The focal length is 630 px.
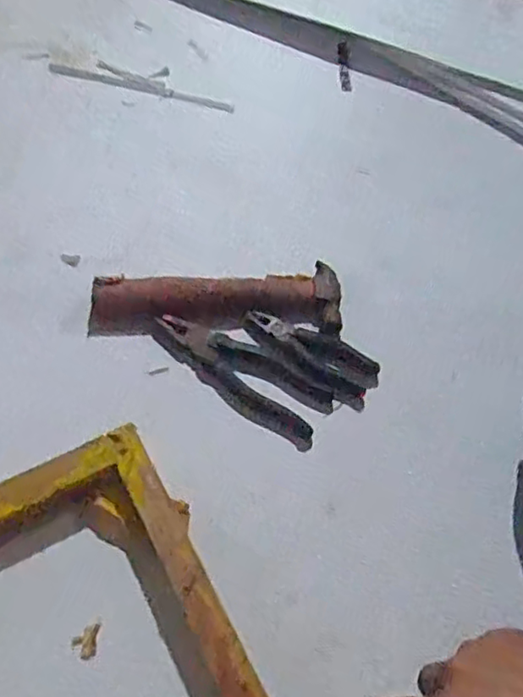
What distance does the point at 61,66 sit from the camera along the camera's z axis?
32.69 inches

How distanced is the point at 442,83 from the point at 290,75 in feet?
0.677

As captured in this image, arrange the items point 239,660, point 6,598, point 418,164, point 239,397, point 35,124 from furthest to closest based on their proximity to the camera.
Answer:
point 418,164 → point 35,124 → point 239,397 → point 6,598 → point 239,660

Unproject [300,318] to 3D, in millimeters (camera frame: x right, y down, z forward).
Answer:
(41, -32, 658)

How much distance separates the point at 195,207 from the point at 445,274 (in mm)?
372

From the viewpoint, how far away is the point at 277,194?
0.891 meters

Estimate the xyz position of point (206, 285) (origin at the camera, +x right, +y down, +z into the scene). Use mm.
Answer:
(-57, -66, 654)

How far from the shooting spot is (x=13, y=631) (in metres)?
0.538

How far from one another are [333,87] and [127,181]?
318 mm

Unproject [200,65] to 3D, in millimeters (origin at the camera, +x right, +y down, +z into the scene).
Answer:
(-84, -394, 856)

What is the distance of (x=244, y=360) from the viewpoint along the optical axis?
0.637 m

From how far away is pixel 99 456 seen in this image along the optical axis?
1.796 feet

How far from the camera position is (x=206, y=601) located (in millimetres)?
494

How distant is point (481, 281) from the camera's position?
0.876 meters

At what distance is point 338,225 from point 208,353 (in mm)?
395

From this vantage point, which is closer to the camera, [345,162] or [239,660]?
[239,660]

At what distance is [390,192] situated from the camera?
3.043ft

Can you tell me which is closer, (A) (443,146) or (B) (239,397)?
(B) (239,397)

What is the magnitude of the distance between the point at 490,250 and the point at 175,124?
44.7cm

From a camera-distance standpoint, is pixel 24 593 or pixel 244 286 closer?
pixel 24 593

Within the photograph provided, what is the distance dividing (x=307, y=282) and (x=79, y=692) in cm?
43.1

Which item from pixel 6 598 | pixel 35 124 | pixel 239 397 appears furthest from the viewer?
pixel 35 124

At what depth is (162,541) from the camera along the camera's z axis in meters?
0.508
